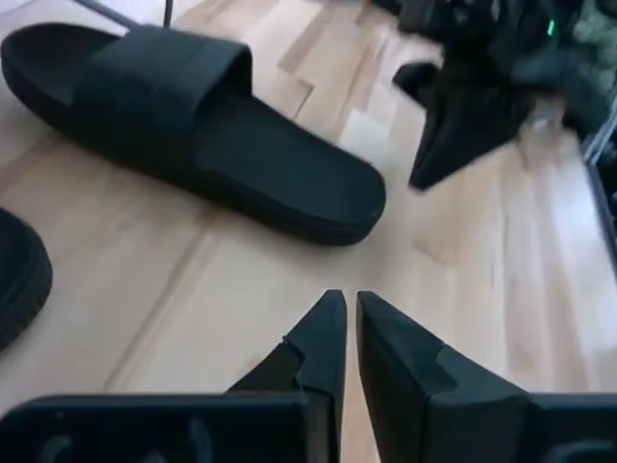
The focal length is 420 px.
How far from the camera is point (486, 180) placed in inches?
17.25

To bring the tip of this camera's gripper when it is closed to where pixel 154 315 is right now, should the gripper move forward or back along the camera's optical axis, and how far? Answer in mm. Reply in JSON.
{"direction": "forward", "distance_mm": 115}

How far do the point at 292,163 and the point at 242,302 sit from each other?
0.102 meters

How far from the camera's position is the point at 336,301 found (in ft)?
0.319

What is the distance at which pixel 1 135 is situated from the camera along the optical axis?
0.826 ft

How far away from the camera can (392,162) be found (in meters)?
0.393

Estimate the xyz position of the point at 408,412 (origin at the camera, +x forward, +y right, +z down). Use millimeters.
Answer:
(64, 16, 28)

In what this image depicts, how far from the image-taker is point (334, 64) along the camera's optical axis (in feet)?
1.503

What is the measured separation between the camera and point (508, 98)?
0.896 feet

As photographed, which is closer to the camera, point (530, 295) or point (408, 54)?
point (530, 295)

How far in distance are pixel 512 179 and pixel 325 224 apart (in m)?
0.291

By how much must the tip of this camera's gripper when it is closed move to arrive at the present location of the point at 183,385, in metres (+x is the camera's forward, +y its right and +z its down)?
(0.101, -0.075, 0.057)

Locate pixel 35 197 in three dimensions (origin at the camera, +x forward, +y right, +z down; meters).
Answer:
(0.237, -0.156, -0.019)

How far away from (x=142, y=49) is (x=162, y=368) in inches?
7.26

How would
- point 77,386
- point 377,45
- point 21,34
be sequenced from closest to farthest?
point 77,386 → point 21,34 → point 377,45

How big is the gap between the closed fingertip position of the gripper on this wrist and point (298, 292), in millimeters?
162

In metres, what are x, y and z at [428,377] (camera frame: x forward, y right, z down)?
(0.062, 0.018, 0.022)

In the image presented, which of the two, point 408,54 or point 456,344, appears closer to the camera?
point 456,344

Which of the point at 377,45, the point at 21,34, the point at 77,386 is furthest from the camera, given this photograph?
the point at 377,45

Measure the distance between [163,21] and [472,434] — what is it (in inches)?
16.37

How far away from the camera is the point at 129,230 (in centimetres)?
24.7

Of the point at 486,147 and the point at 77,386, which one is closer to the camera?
the point at 77,386

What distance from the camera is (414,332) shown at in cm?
7.8

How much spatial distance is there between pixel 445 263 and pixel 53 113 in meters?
0.296

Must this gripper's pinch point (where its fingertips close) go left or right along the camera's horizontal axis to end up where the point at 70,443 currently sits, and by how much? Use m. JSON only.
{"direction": "left", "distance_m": 0.031}

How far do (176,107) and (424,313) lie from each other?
21.5 centimetres

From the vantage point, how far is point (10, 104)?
0.267 meters
